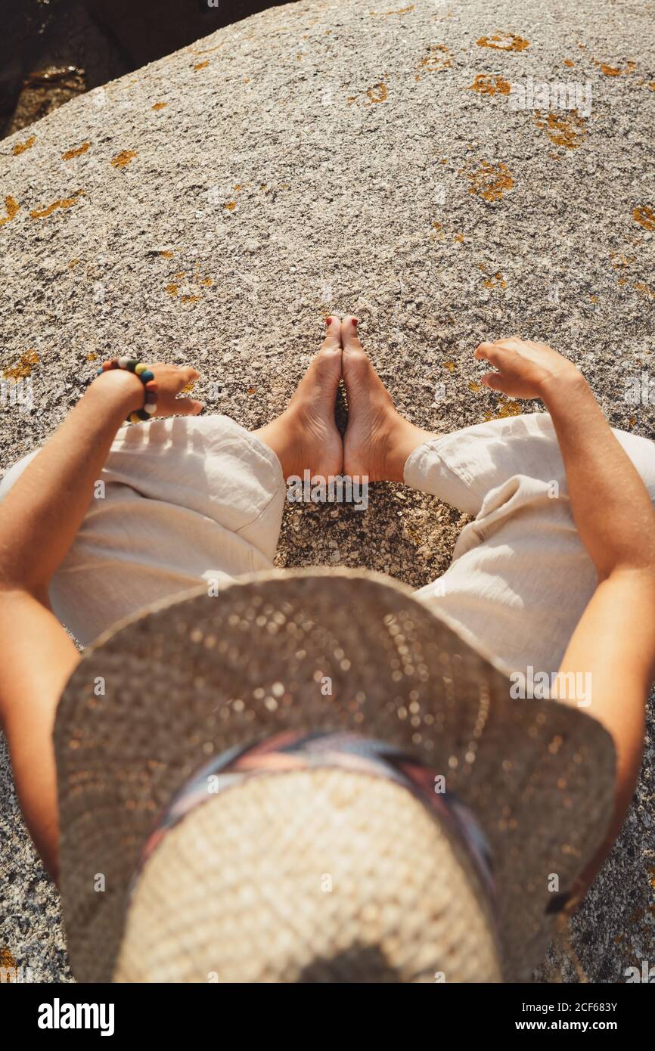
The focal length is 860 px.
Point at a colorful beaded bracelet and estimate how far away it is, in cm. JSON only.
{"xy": [144, 380], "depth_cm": 92.6}
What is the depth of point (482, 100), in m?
1.194
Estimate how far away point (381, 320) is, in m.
1.096
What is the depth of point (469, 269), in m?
1.104
